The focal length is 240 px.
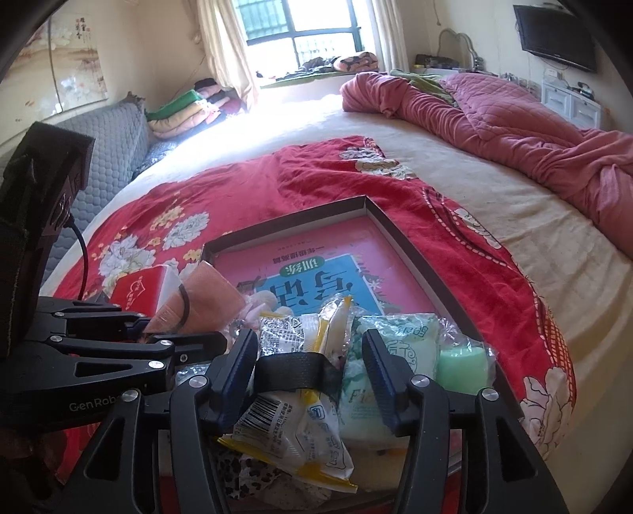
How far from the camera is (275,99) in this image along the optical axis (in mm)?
2208

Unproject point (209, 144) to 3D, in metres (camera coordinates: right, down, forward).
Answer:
(-0.482, -0.596, 0.974)

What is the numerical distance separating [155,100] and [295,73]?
1.66 m

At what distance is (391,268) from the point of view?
246 mm

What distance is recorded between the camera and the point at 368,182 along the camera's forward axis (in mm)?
354

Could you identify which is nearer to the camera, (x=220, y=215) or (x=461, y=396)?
(x=461, y=396)

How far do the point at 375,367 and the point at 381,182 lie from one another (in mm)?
317

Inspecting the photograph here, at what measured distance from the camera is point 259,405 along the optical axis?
104mm

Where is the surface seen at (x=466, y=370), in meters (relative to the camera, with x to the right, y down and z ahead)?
(0.091, 0.058, 0.114)

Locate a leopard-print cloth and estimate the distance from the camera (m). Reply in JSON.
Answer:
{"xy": [245, 475], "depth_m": 0.096}

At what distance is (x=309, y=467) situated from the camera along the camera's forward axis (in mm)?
85

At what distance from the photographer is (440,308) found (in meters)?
0.19

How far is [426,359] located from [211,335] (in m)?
0.12

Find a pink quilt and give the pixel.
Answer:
(514,115)

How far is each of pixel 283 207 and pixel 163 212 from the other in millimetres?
340

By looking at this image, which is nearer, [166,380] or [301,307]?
[166,380]

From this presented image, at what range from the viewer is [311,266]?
0.887 ft

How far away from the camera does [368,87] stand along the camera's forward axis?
0.74 meters

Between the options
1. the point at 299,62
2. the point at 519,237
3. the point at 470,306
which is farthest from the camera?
the point at 299,62
